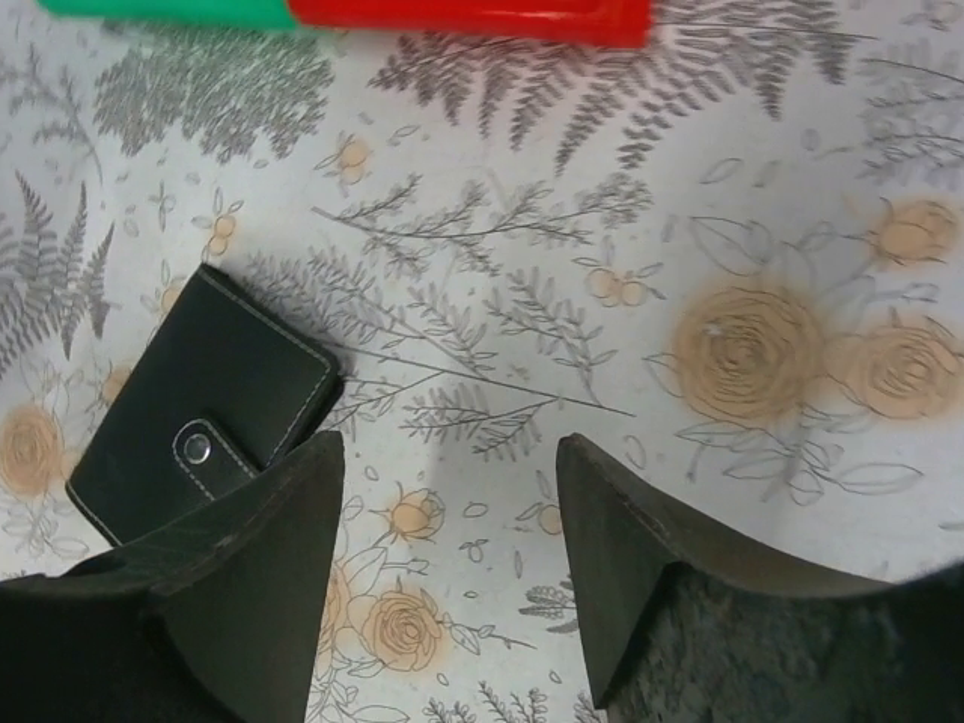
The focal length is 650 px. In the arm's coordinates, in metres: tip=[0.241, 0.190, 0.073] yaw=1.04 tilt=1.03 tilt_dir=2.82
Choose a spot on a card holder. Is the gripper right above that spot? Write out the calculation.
Card holder: at (231, 390)
Spot straight below the gripper: (522, 448)
Offset right in the image ≈ -0.099 m
Offset up in the image ≈ 0.020 m
Image right, in the arm's axes = (cos(yaw), sin(yaw)) = (cos(1.04), sin(1.04)) = (0.506, 0.862)
Image up, in the arm's axes = (-sin(yaw), cos(yaw)) = (-0.862, 0.506)
Move = offset right × image right + offset up × image up = -0.099 × (0.506, 0.862) + 0.020 × (-0.862, 0.506) = (-0.067, -0.075) m
Goal = tip + move = (0.241, 0.190) + (-0.067, -0.075) = (0.174, 0.115) m
Distance to move = √((-0.067)² + (-0.075)²) = 0.101 m
Lined up (within 0.02 m)? 0.101 ≥ 0.02, so no
